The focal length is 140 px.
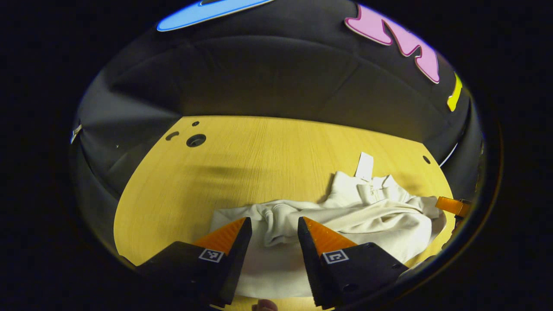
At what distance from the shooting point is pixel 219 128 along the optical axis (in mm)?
336

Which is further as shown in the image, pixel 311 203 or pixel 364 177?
pixel 364 177

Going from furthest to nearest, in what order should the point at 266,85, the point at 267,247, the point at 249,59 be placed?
1. the point at 266,85
2. the point at 249,59
3. the point at 267,247

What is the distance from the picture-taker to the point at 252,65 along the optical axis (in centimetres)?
23.1

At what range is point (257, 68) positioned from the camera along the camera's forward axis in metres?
0.241

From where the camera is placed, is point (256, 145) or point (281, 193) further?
point (256, 145)

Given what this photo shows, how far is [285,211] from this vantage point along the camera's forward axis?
17.1 centimetres

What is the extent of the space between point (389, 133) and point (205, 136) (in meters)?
0.610

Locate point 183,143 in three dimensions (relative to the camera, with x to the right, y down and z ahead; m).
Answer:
(-0.233, -0.045, 0.289)

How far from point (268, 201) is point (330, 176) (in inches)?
5.19

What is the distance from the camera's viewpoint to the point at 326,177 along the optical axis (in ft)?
0.828

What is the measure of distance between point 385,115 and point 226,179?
0.467m

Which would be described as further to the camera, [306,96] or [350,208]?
[306,96]

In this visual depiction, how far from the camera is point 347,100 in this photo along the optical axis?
0.291m

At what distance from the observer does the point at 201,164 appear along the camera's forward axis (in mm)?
252

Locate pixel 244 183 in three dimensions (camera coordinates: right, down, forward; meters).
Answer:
(-0.055, 0.047, 0.232)

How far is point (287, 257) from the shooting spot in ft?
0.425

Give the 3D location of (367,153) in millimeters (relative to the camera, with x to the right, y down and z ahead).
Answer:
(241, -17, 312)

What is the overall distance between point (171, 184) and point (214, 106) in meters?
0.269

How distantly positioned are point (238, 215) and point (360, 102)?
1.289ft

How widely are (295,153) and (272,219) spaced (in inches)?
6.62

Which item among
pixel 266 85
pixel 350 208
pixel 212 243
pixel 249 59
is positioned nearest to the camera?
pixel 212 243

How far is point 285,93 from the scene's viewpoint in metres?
0.306
